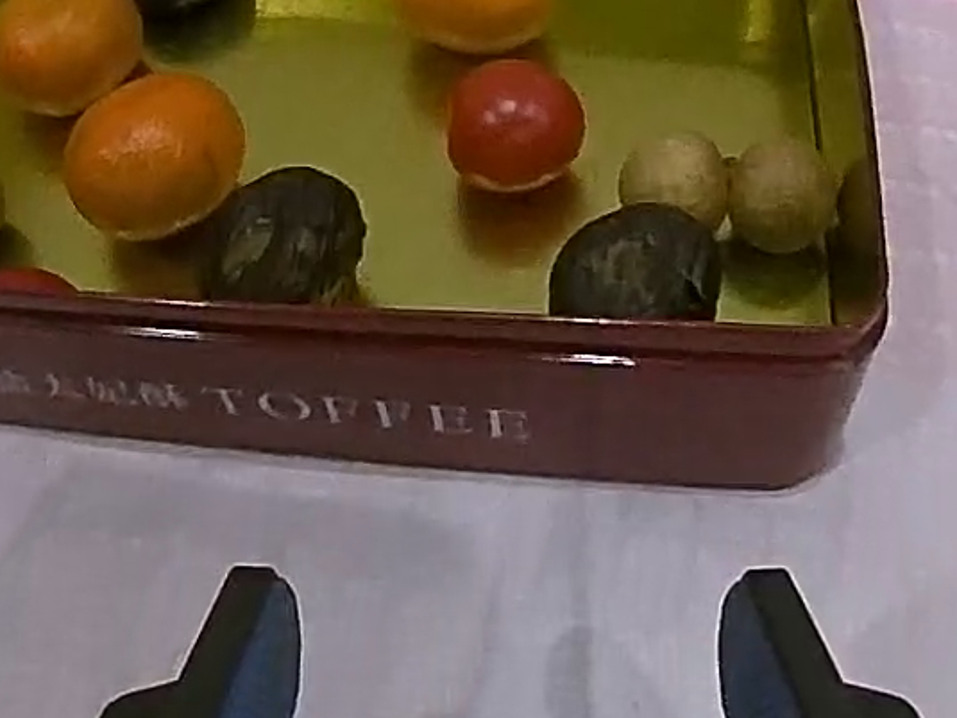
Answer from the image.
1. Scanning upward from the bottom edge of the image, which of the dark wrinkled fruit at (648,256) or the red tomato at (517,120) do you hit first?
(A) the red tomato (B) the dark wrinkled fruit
B
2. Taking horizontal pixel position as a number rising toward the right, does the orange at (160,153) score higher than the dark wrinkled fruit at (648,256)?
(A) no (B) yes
A
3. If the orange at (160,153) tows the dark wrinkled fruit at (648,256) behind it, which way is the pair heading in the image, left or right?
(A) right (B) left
B
